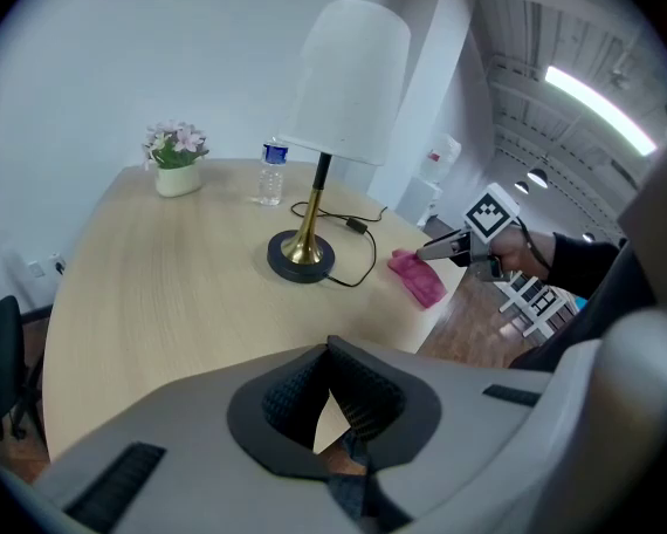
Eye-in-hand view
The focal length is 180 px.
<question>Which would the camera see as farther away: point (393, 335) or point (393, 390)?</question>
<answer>point (393, 335)</answer>
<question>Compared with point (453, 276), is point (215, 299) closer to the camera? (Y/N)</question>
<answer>Y</answer>
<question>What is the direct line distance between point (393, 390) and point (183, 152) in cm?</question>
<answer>58.1</answer>
